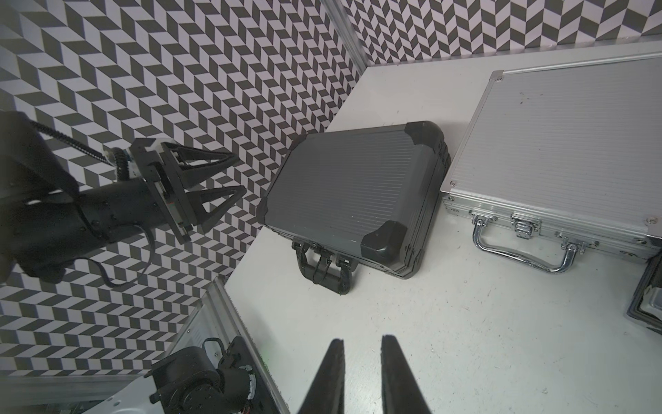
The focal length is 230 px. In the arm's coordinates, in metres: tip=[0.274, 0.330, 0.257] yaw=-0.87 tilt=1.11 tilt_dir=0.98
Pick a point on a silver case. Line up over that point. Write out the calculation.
Silver case: pixel (557, 161)
Where the gripper would land: (445, 365)
Offset right in the image ≈ 0.164 m
Offset up in the image ≈ 0.172 m
Image right, in the arm's axes = (cos(yaw), sin(yaw)) = (cos(-0.87), sin(-0.87)) = (0.645, -0.764)
Image up, in the arm's axes = (-sin(yaw), cos(yaw)) = (0.764, 0.645)
Move = offset right × image right + offset up × image up = 0.164 × (0.645, -0.764) + 0.172 × (0.764, 0.645) = (0.237, -0.014) m
Goal = tip + move = (0.274, 0.330) + (0.237, -0.014) = (0.511, 0.316) m
Distance to move = √(0.237² + (-0.014)²) = 0.237 m
Lined up before moving (within 0.02 m)? 0.237 ≥ 0.02, so no
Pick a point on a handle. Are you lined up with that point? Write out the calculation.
Handle: pixel (573, 246)
Where the gripper would land: (445, 365)
Offset right in the image ≈ 0.156 m
Offset up in the image ≈ 0.099 m
Image right, in the arm's axes = (cos(yaw), sin(yaw)) = (cos(-0.87), sin(-0.87)) = (0.645, -0.764)
Image up, in the arm's axes = (-sin(yaw), cos(yaw)) = (0.764, 0.645)
Move = offset right × image right + offset up × image up = 0.156 × (0.645, -0.764) + 0.099 × (0.764, 0.645) = (0.176, -0.055) m
Goal = tip + move = (0.274, 0.330) + (0.176, -0.055) = (0.450, 0.275) m
Distance to move = √(0.176² + (-0.055)²) = 0.184 m
Lined up (within 0.02 m)? 0.184 ≥ 0.02, so no
